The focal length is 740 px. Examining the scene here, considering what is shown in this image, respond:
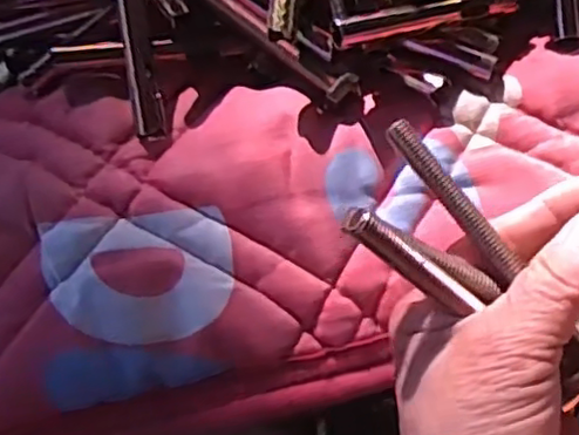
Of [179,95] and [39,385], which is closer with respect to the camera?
[39,385]

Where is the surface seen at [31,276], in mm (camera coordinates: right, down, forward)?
(-94, 21, 292)

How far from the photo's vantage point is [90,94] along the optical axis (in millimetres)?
327

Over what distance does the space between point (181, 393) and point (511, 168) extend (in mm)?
154

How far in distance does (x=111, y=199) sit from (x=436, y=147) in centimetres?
13.0

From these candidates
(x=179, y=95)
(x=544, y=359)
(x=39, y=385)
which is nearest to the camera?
(x=544, y=359)

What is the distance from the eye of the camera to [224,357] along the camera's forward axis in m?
0.290

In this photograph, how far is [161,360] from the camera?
285 millimetres

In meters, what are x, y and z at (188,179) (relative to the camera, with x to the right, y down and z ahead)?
(-0.039, -0.015, 0.301)

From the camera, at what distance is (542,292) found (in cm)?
21.7

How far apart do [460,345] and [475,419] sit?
0.074ft

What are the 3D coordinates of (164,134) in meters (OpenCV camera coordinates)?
(-0.050, -0.035, 0.313)

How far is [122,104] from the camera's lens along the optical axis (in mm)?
325

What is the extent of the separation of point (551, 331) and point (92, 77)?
21.8 centimetres

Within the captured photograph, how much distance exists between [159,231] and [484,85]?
0.144m

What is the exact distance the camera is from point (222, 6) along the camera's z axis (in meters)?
0.314

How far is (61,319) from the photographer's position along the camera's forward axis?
0.283 metres

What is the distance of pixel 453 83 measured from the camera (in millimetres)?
303

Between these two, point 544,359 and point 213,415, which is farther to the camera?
point 213,415

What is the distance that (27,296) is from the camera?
289 millimetres

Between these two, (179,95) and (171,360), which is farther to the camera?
(179,95)

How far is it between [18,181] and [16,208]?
13 mm

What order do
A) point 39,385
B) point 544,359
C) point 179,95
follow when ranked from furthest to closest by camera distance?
point 179,95, point 39,385, point 544,359
